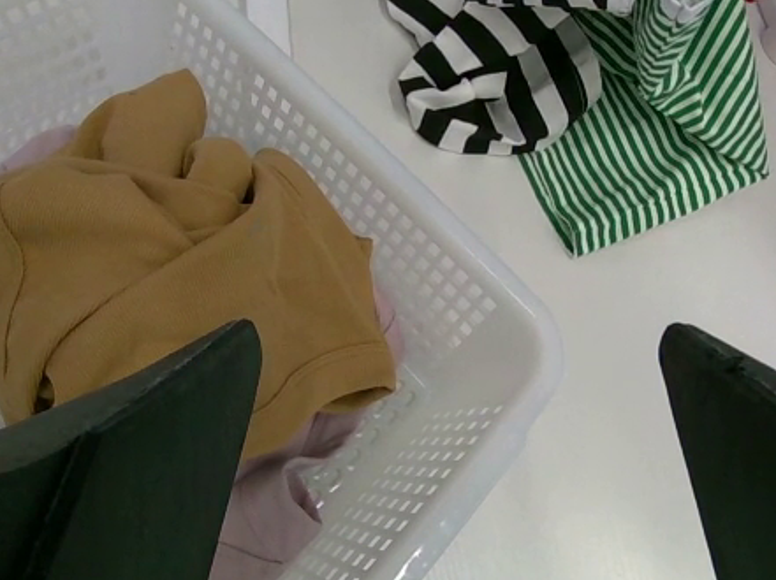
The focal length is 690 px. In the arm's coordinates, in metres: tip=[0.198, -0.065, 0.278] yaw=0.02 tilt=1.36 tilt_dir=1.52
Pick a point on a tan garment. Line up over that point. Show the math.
Tan garment: pixel (102, 255)
Spot straight below the gripper: (316, 495)
Offset right in the picture ≈ -0.109 m
Offset up in the picture ≈ 0.071 m
Picture right, in the arm's axes = (cos(yaw), sin(yaw)) = (cos(0.02), sin(0.02)) = (1.000, 0.020)
Picture up, in the arm's axes = (-sin(yaw), cos(yaw)) = (-0.020, 1.000)
Move = offset right × picture right + offset up × picture up = -0.109 × (1.000, 0.020) + 0.071 × (-0.020, 1.000) = (-0.110, 0.069) m
New position = tip + move = (0.198, -0.065) + (-0.110, 0.069) = (0.088, 0.004) m
Length of the move = √((-0.110)² + 0.069²) = 0.130 m
Lined up before moving (within 0.02 m)? 0.130 ≥ 0.02, so no
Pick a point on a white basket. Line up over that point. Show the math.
White basket: pixel (20, 44)
Spot straight below the gripper: (316, 495)
Offset right in the picture ≈ -0.188 m
Offset up in the picture ≈ 0.208 m
Picture right, in the arm's axes = (cos(yaw), sin(yaw)) = (cos(0.02), sin(0.02)) = (1.000, 0.020)
Picture up, in the arm's axes = (-sin(yaw), cos(yaw)) = (-0.020, 1.000)
Move = offset right × picture right + offset up × picture up = -0.188 × (1.000, 0.020) + 0.208 × (-0.020, 1.000) = (-0.192, 0.204) m
New position = tip + move = (0.198, -0.065) + (-0.192, 0.204) = (0.006, 0.139) m
Length of the move = √((-0.192)² + 0.204²) = 0.280 m
Lined up before moving (within 0.02 m)? 0.280 ≥ 0.02, so no
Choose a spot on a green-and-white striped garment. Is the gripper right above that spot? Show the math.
Green-and-white striped garment: pixel (673, 134)
Spot straight below the gripper: (316, 495)
Offset right in the picture ≈ 0.230 m
Offset up in the picture ≈ 0.265 m
Picture right, in the arm's axes = (cos(yaw), sin(yaw)) = (cos(0.02), sin(0.02)) = (1.000, 0.020)
Picture up, in the arm's axes = (-sin(yaw), cos(yaw)) = (-0.020, 1.000)
Move = offset right × picture right + offset up × picture up = 0.230 × (1.000, 0.020) + 0.265 × (-0.020, 1.000) = (0.225, 0.270) m
New position = tip + move = (0.198, -0.065) + (0.225, 0.270) = (0.423, 0.205) m
Length of the move = √(0.225² + 0.270²) = 0.351 m
Lined up (within 0.02 m)? 0.351 ≥ 0.02, so no
